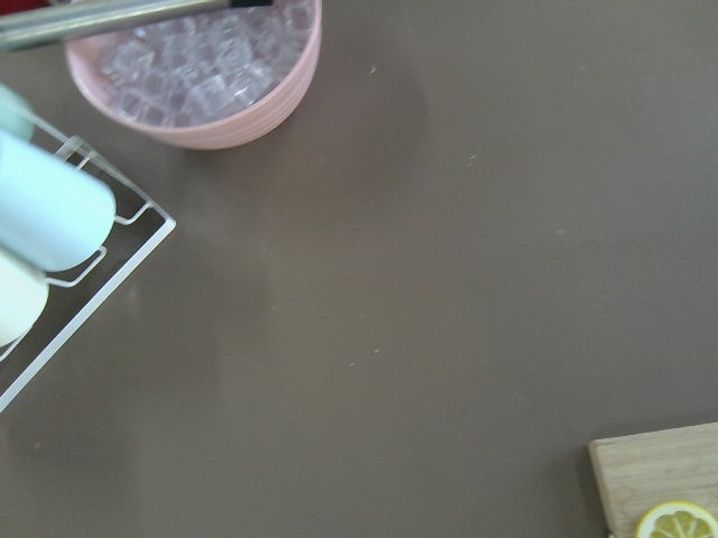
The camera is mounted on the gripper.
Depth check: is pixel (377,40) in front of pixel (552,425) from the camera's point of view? No
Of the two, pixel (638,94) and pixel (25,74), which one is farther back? pixel (25,74)
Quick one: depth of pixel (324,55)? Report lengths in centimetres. 47.5
